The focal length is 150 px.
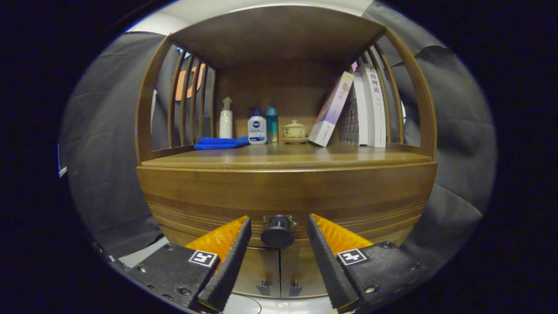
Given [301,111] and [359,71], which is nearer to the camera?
[359,71]

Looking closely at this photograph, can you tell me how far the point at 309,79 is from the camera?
18.38 inches

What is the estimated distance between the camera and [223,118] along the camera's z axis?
18.41 inches

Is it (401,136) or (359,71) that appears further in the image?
(359,71)

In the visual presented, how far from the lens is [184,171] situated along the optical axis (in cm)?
17.2

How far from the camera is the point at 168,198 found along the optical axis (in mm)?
180

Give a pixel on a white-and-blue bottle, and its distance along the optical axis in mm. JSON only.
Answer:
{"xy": [257, 127], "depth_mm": 462}

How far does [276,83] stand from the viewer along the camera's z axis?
47.8 cm

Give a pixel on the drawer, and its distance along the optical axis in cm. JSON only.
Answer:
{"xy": [284, 200], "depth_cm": 16.7}

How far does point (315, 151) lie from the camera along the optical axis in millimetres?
263

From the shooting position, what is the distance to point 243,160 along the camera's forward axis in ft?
0.644

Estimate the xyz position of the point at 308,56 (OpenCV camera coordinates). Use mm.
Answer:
(105, -419, 407)

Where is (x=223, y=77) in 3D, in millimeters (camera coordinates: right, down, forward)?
(-223, -369, 482)

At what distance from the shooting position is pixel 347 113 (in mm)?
393

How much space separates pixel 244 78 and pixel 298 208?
54.6 cm

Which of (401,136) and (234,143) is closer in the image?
(401,136)

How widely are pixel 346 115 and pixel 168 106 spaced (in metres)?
0.499

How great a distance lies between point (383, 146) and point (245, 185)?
34.0 cm

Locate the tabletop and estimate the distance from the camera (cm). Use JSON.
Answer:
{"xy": [284, 160], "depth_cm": 18.4}

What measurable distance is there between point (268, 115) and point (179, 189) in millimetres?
376
